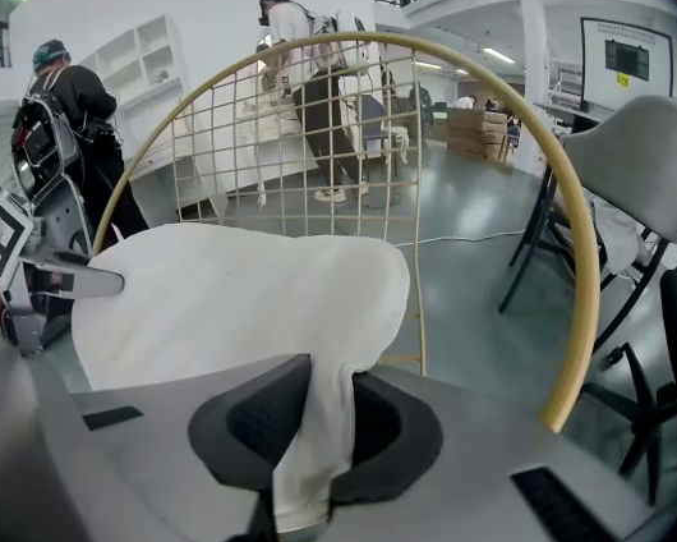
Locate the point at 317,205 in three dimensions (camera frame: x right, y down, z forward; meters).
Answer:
(-0.157, -0.505, 1.425)

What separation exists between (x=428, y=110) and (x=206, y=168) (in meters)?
4.868

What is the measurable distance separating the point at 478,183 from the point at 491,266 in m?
1.281

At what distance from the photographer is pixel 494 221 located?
1.107 m

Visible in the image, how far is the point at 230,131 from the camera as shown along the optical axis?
1.378m

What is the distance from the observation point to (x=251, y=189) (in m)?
1.804

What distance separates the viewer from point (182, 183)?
1.464 meters

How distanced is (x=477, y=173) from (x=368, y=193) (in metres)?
1.441

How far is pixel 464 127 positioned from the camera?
2.360 meters

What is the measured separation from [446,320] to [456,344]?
10.0 centimetres

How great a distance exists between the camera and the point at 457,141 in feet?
8.490

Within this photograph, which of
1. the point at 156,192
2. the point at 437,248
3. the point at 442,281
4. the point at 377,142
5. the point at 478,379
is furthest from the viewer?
the point at 377,142

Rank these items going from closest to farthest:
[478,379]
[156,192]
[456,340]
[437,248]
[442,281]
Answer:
1. [478,379]
2. [456,340]
3. [442,281]
4. [437,248]
5. [156,192]

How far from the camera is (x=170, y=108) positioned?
984mm

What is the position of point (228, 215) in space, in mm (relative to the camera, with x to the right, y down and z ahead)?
(-972, -493, 1510)

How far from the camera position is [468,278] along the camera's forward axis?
2.630 ft

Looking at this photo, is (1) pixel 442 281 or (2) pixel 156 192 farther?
(2) pixel 156 192

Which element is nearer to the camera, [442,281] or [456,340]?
[456,340]

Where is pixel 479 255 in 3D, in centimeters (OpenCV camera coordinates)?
(73.5, -7.8, 90.0)

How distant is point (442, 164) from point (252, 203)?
7.374 ft

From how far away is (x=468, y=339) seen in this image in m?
0.603

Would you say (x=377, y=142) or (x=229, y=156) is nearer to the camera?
(x=229, y=156)

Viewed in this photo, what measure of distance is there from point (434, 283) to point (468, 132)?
312.9 centimetres
